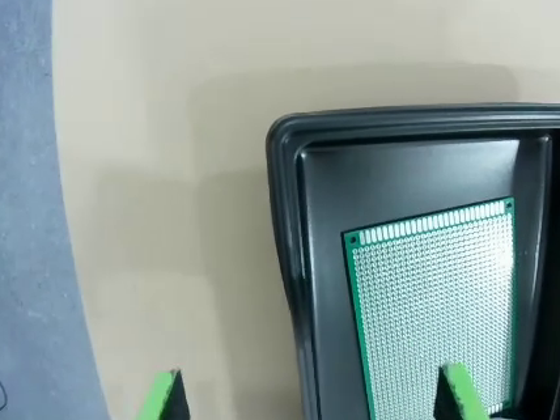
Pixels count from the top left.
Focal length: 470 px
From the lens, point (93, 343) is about 18.9 centimetres away.
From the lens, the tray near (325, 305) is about 19.5 centimetres away.
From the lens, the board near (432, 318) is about 20.4 centimetres away.
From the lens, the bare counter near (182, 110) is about 17.2 centimetres away.
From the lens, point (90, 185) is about 17.4 centimetres away.
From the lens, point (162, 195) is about 17.9 centimetres away.
